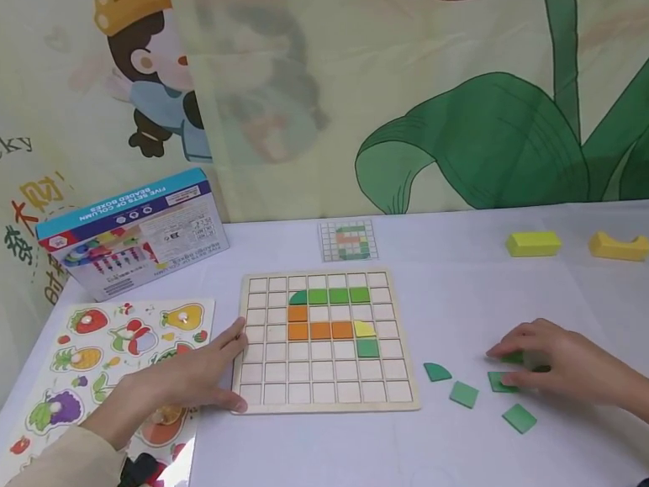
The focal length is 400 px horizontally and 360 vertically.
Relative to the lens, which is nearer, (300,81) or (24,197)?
(300,81)

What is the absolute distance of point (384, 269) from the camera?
59.7 cm

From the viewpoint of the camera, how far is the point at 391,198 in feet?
2.150

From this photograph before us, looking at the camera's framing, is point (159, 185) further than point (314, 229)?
No

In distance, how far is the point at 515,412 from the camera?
461mm

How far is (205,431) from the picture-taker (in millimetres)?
440

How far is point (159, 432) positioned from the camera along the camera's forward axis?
44.3cm

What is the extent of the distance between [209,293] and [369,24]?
43.3cm

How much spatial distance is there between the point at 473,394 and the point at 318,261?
28.3cm

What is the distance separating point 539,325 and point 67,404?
1.870ft

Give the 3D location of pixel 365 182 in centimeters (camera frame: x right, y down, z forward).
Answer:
(6.1, -10.6, 62.5)

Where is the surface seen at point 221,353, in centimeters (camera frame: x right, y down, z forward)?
(-12.0, 14.1, 44.9)

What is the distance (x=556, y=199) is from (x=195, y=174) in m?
0.569

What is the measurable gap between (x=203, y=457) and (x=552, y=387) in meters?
0.376

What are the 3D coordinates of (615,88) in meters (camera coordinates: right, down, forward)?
(0.356, -0.213, 0.532)

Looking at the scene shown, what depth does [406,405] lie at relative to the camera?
46.6 cm

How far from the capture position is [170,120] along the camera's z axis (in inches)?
20.65

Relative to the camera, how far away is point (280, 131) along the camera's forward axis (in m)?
0.544

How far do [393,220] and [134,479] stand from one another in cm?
52.1

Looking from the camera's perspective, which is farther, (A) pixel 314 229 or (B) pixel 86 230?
(A) pixel 314 229

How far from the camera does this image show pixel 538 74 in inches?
19.53
